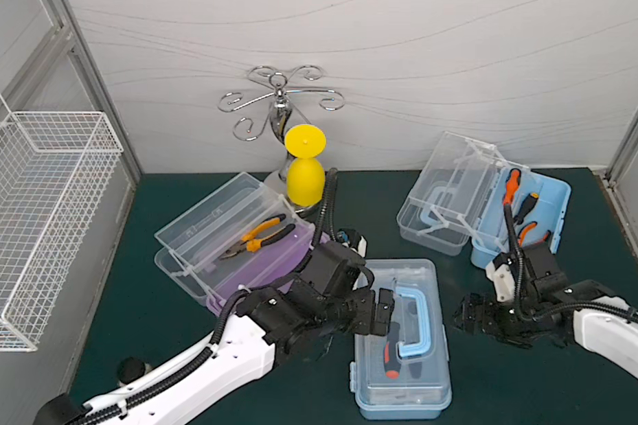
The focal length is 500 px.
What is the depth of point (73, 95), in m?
0.998
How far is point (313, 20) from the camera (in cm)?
95.1
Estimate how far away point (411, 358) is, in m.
0.807
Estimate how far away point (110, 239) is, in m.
1.140
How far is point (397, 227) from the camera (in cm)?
109.4
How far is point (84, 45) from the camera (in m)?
0.978
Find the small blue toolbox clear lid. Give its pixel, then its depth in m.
(448, 207), 1.039 m
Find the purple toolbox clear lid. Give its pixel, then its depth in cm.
(243, 224), 99.8 cm
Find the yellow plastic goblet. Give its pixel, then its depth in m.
(306, 176), 0.984 m
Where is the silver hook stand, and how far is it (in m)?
(273, 108), 0.966 m
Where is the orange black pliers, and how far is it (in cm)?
(261, 235), 99.4 cm
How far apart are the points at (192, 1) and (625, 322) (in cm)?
88.0
